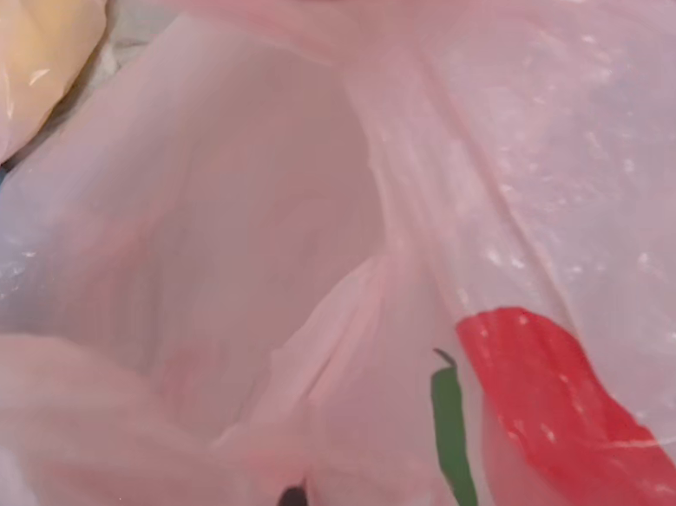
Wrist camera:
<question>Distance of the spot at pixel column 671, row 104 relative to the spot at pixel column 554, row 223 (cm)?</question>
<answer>About 2.4 cm</answer>
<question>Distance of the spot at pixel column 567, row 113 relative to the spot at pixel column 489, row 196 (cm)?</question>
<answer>About 1.6 cm</answer>
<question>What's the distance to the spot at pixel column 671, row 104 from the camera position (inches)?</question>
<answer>About 3.3 in</answer>
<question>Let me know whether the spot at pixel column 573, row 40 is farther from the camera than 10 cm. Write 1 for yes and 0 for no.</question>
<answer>0</answer>
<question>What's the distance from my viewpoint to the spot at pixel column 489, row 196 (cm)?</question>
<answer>About 8.7 cm</answer>
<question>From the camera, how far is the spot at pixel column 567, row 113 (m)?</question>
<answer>About 0.084 m</answer>
